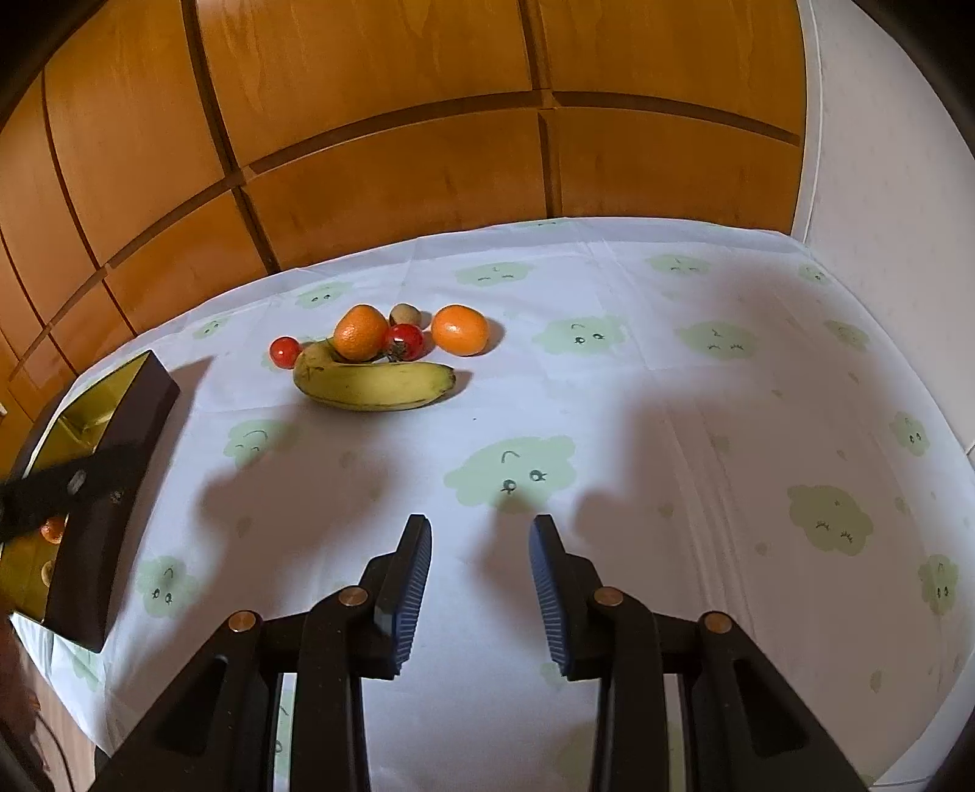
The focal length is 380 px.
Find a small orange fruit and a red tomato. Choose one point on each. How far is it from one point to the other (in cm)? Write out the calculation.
Small orange fruit: at (462, 331), depth ≈ 24.0 cm
Red tomato: at (404, 339), depth ≈ 24.8 cm
Difference across the image ≈ 4.0 cm
Depth difference = 24.8 − 24.0 = 0.8 cm
Distance = √(difference across the image² + depth difference²) = √(4.0² + 0.8²) = 4.1 cm
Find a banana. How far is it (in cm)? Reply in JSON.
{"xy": [350, 386], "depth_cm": 21.4}
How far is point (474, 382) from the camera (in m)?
0.237
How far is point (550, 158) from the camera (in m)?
0.345
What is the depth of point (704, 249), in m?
0.328
